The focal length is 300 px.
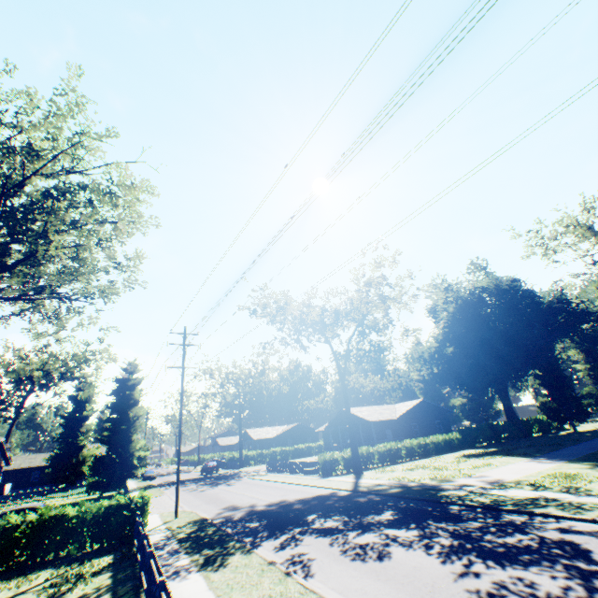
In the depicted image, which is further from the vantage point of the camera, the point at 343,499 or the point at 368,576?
the point at 343,499

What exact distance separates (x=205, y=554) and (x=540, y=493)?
1410 cm

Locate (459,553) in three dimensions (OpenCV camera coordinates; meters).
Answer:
(4.55, 7.22, 8.48)

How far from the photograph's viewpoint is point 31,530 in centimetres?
1321

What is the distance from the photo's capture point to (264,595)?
7.31 meters

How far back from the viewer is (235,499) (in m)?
21.7

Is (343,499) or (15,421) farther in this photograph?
(15,421)

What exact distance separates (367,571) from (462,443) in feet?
118

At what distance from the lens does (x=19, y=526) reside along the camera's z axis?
12.7 meters

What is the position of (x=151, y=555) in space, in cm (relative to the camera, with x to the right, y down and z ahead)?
(-382, 665, 776)

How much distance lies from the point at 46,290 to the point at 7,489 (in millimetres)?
18538

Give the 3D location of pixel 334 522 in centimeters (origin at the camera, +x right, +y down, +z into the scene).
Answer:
(152, 971, 1297)

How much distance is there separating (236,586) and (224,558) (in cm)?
256

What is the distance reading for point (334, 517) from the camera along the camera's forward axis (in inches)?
545

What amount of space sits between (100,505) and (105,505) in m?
0.19

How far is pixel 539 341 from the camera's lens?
42719mm

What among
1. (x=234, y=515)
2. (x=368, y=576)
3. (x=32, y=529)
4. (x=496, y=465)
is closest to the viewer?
(x=368, y=576)

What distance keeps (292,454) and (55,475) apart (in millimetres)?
42422

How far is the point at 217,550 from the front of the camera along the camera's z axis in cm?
1096

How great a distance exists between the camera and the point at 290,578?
26.3 feet

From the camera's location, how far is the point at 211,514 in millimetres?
17875

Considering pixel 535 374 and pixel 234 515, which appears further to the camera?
pixel 535 374

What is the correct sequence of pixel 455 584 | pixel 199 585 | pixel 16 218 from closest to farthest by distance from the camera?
1. pixel 455 584
2. pixel 199 585
3. pixel 16 218
